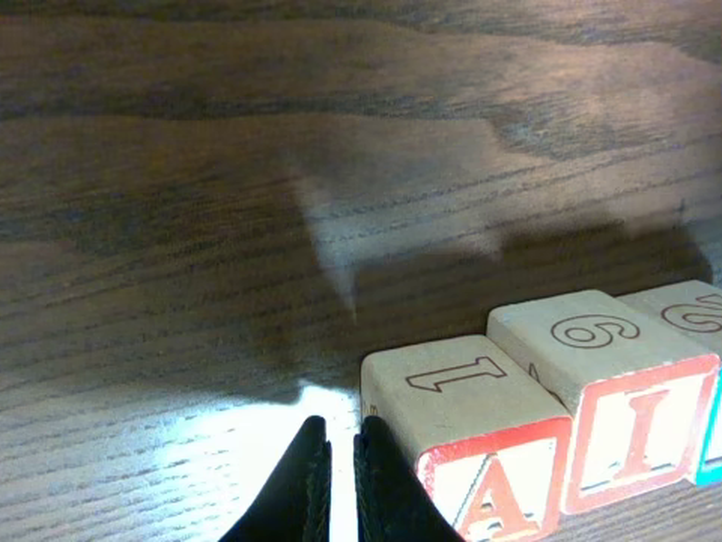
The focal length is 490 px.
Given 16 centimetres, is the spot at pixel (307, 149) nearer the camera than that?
Yep.
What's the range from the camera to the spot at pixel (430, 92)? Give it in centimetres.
~9.0 centimetres.
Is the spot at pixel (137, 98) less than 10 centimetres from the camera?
Yep.
